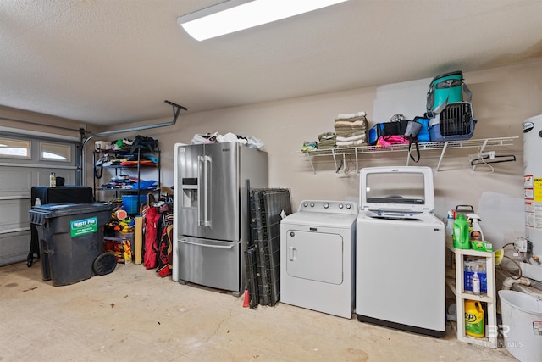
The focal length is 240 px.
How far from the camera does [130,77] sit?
266 cm

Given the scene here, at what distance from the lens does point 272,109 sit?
135 inches

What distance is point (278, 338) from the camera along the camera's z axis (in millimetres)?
1941

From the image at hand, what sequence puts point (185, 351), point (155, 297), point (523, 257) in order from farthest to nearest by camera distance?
point (155, 297) → point (523, 257) → point (185, 351)

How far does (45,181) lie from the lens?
4.18m

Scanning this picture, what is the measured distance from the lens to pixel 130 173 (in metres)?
4.65

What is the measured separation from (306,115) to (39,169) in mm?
4583

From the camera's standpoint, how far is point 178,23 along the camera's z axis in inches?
68.1

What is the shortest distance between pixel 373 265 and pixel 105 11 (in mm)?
2801

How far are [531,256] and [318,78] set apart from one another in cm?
255

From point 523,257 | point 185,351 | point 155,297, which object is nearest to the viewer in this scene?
point 185,351

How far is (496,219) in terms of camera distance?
93.2 inches

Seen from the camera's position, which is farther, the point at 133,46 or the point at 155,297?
the point at 155,297

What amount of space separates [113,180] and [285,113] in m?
3.29

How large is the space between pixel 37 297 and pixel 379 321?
3506 mm

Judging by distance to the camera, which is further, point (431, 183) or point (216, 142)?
point (216, 142)

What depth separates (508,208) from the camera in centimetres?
234

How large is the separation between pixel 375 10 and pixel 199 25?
1.22m

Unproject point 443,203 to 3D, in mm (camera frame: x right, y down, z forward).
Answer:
(1838, 244, 2545)

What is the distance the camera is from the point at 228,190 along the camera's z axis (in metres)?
2.72

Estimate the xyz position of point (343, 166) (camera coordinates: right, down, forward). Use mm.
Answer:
(903, -180, 2977)

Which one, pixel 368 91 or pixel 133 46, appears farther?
pixel 368 91

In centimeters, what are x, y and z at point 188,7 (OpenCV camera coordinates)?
(-54, -114, 157)
